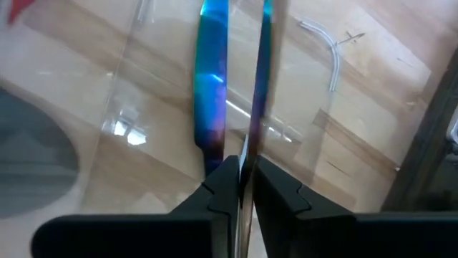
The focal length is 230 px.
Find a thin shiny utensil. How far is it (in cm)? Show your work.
Position in the image: (210, 72)
Endpoints: (193, 87), (226, 88)
Apparent size = √((226 − 193)² + (88 − 87)²) = 33 px
True size ≈ 2.0 cm
Distance = focal length × true size / apparent size = 230 × 2.0 / 33 = 13.9 cm
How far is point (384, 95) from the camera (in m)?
0.193
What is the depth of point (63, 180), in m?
0.133
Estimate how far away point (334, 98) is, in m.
0.180
